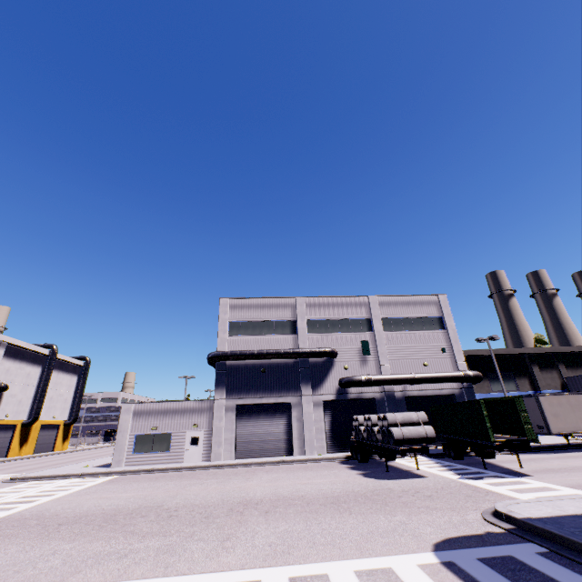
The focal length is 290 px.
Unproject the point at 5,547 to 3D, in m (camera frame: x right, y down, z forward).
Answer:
(-8.44, 7.58, 8.59)

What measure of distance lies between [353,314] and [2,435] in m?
52.1

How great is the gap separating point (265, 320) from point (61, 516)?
20.6 meters

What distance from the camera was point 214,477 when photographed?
18375mm

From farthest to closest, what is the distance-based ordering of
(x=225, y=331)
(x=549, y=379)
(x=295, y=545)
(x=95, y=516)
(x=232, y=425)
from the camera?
(x=549, y=379) → (x=225, y=331) → (x=232, y=425) → (x=95, y=516) → (x=295, y=545)

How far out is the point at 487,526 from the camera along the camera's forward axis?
8.23m

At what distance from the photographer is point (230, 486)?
15.4m

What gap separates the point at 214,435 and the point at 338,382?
39.9 ft

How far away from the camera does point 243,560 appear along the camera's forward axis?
698cm

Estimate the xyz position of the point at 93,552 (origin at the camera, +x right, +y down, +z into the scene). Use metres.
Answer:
(-5.38, 7.12, 7.92)

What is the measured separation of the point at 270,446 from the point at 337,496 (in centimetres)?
1467

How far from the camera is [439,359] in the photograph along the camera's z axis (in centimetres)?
2975

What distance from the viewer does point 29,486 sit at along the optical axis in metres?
19.0

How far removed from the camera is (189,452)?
24859 mm

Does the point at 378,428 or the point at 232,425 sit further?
the point at 232,425

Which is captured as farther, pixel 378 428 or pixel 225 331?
pixel 225 331

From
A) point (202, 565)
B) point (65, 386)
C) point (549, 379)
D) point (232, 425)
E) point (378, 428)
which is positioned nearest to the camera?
point (202, 565)

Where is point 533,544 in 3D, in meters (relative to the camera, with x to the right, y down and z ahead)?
(5.85, 6.12, 7.03)

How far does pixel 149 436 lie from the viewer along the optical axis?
82.6 feet

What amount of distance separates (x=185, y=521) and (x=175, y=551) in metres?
2.74

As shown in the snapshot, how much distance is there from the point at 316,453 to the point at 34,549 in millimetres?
20800

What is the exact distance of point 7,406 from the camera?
138ft

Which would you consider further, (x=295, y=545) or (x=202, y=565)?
(x=295, y=545)
